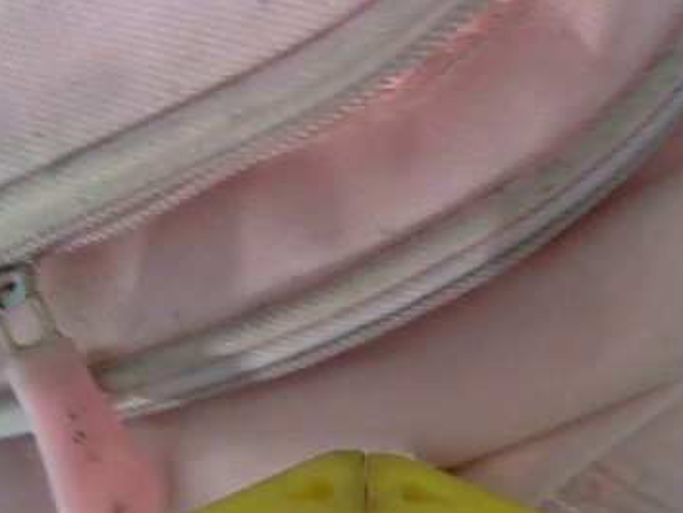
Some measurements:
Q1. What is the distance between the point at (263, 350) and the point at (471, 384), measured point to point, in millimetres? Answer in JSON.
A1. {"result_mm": 31}

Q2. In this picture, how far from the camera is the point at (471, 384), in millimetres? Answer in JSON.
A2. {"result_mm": 114}

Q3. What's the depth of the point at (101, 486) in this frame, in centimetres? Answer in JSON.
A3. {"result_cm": 10.9}

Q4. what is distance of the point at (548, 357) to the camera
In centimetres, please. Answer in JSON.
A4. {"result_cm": 11.2}

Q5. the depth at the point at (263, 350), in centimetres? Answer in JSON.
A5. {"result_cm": 11.0}

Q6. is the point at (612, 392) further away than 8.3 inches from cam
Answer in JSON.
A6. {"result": false}

